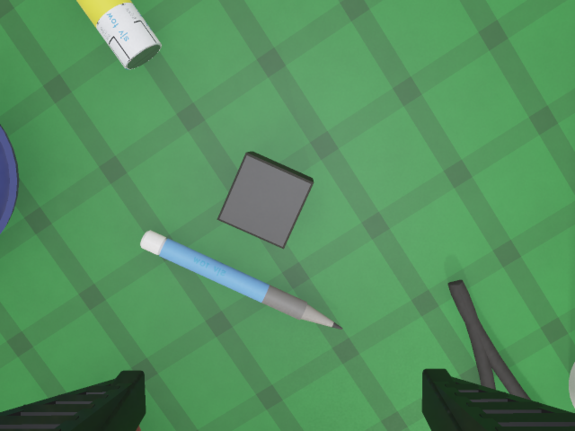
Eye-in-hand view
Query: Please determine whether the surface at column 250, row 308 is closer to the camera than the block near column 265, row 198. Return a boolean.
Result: False
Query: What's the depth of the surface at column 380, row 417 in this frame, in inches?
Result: 10.1 inches
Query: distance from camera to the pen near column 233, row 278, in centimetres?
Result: 24.0 centimetres
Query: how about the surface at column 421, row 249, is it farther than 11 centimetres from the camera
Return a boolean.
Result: True
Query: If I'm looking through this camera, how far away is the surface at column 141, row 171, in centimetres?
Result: 24.3 centimetres
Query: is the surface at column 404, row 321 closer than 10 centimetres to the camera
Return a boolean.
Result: False
